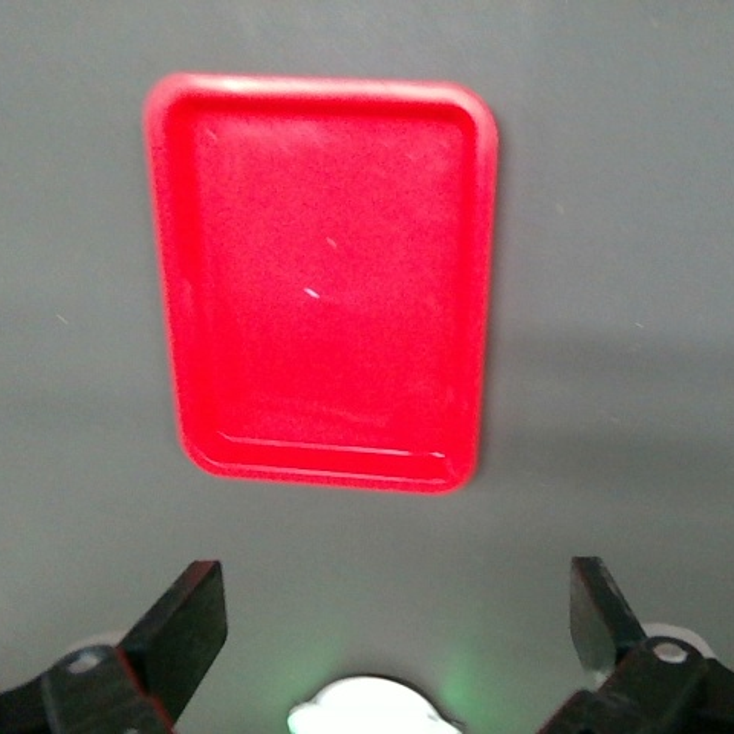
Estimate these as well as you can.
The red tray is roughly 27cm across.
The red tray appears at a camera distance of 50cm.
